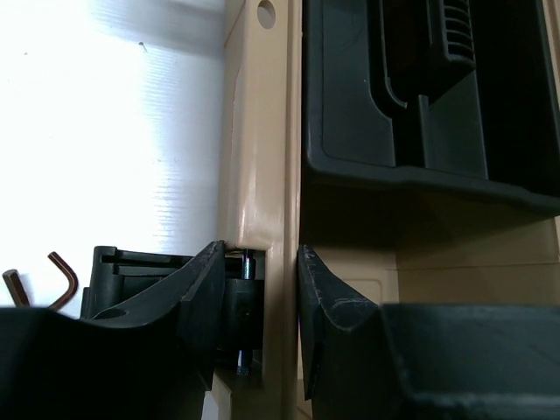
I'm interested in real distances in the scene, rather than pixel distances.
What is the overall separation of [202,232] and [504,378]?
27.8cm

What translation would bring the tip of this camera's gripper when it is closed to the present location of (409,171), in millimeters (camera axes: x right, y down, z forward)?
(73, -38, 21)

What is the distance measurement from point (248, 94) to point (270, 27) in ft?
0.117

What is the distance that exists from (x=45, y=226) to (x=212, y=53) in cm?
21.1

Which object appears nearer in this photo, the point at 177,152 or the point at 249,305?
the point at 249,305

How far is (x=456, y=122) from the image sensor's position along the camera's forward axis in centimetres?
26.2

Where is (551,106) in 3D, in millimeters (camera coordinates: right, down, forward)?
(192, -74, 235)

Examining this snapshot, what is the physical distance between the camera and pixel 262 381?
12.7cm

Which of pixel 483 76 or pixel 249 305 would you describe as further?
pixel 483 76

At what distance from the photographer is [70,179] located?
0.859 feet

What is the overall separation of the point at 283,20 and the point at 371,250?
0.261 m

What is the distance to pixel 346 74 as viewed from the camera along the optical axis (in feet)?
0.731

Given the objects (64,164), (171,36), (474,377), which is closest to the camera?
(474,377)

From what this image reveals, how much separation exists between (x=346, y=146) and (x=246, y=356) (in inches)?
5.43

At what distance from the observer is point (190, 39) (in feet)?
1.053

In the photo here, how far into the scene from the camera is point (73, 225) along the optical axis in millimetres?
258

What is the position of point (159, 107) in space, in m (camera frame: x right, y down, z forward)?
(-0.099, -0.093, 0.299)

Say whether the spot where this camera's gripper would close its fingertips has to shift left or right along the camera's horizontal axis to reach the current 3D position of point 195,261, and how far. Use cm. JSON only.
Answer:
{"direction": "left", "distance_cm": 2.2}

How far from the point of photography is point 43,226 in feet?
0.819

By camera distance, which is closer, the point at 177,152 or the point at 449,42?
the point at 449,42

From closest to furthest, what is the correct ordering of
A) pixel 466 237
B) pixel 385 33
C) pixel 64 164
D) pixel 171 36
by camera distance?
pixel 385 33
pixel 64 164
pixel 466 237
pixel 171 36

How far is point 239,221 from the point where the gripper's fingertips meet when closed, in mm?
25

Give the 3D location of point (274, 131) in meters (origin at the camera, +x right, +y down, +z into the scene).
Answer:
(0.000, -0.033, 0.140)

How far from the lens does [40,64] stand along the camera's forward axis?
0.267m

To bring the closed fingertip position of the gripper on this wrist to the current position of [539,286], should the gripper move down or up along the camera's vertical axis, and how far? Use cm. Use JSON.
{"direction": "down", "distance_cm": 3.5}

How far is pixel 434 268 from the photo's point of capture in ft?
1.041
